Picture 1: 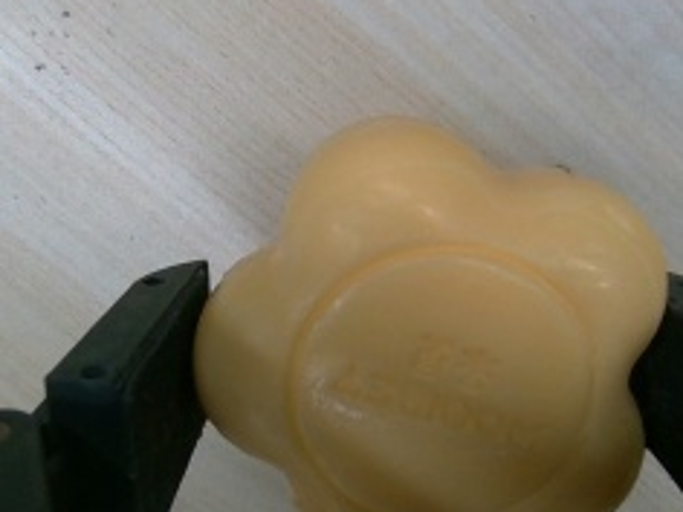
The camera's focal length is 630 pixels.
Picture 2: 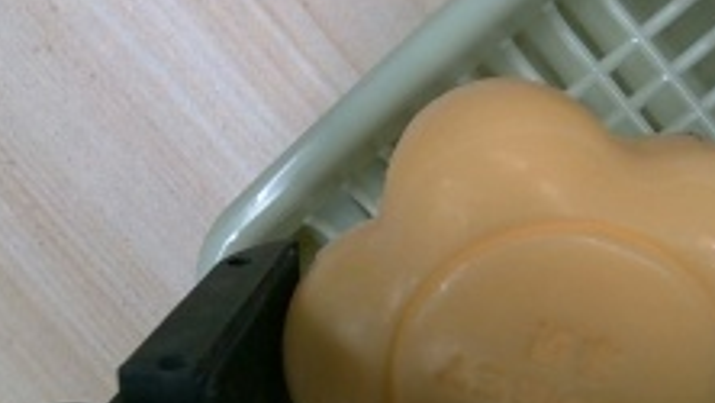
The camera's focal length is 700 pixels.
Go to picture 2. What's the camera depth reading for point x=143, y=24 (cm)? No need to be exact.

approximately 16 cm

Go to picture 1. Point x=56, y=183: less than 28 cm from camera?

yes

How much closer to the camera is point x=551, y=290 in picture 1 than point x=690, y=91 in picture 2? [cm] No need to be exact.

5 cm

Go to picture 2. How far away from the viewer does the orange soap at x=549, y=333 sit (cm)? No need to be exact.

approximately 7 cm

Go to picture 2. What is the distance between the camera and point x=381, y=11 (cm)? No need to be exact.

approximately 15 cm

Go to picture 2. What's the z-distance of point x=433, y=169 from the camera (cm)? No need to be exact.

approximately 8 cm

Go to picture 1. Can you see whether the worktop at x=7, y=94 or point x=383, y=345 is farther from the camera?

the worktop at x=7, y=94

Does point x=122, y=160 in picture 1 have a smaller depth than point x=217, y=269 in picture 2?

no

